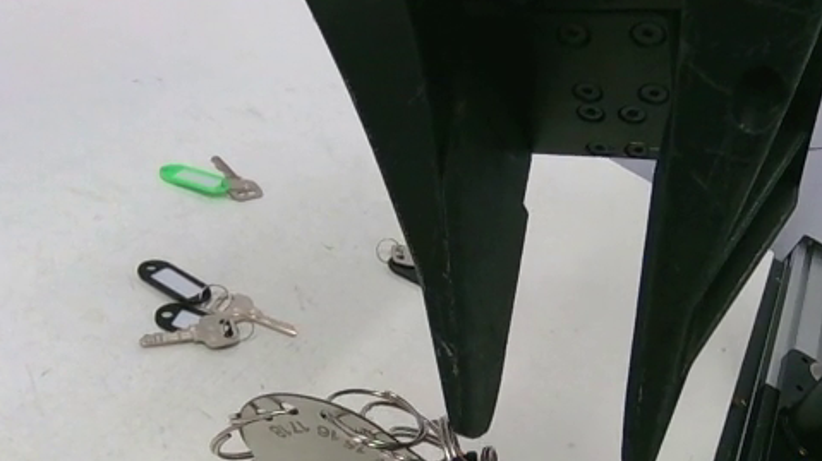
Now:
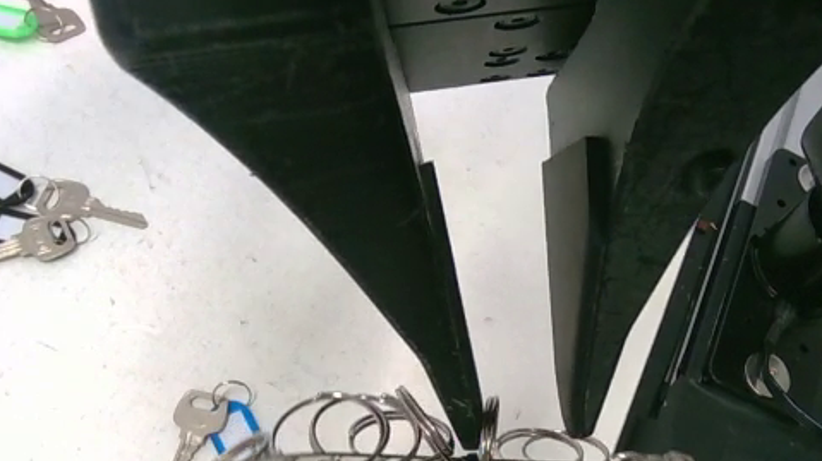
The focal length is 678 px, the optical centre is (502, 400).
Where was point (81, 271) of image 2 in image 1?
[239, 360]
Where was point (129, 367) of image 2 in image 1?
hidden
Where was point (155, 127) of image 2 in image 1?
[308, 267]
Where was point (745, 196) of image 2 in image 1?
[769, 380]
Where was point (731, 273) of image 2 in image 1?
[766, 436]
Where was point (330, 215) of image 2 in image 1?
moved
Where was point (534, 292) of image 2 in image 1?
[608, 429]
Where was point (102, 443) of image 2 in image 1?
out of view
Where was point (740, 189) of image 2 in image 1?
[765, 375]
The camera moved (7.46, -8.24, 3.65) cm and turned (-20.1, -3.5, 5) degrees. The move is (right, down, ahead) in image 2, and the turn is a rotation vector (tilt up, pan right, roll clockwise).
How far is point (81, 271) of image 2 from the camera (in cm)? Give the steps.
Same point in image 1: (239, 360)
Lens distortion: small
Without the rotation = (239, 360) rotated by (20.1, 3.5, -5) degrees = (254, 134)
Disparity in x = 254 - 81 = 173 px
Pixels from centre = 254 - 502 = -248 px
Depth = (focal length * move right - pixels from centre * move ahead) / disparity = (678 * 7.46 - (-248) * 3.65) / 173 = (5057.88 - (-905.2)) / 173 = 5963.08 / 173 = 34.5 cm
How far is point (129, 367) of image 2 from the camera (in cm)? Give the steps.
Same point in image 1: hidden, so can't triangulate
Depth by eye ≈ 32.8 cm
